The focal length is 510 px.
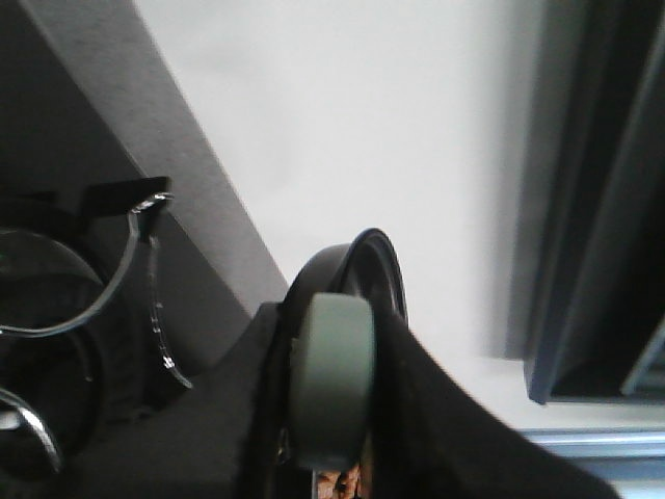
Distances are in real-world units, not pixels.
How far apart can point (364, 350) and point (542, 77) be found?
1.145 feet

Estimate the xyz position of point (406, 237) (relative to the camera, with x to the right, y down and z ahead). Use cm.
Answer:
(8.2, 1.2, 56.5)

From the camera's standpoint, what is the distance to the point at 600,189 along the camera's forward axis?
379 mm

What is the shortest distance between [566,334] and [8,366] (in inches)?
21.24

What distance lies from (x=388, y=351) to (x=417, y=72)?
0.326 metres

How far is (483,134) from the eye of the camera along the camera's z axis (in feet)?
1.421

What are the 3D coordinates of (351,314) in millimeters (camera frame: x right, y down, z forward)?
(4, 18, 104)

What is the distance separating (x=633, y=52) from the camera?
11.43 inches

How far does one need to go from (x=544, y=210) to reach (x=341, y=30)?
278 millimetres

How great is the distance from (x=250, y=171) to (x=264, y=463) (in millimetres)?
435

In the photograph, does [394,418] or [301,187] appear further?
[301,187]

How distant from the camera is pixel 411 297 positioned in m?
0.675

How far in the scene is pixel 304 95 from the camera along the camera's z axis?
0.415 m

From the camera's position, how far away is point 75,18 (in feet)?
1.007

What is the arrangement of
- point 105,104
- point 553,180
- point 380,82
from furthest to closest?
1. point 553,180
2. point 380,82
3. point 105,104

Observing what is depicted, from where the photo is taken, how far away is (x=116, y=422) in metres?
0.265

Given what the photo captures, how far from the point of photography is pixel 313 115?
1.419 ft

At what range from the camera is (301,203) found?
531mm

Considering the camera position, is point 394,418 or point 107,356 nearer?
point 394,418

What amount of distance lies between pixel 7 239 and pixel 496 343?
68.4cm

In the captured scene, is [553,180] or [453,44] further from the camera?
[553,180]

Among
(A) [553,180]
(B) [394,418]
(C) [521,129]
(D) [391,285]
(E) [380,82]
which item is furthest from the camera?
(A) [553,180]

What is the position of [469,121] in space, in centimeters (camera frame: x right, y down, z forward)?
(11.2, -8.7, 42.2)
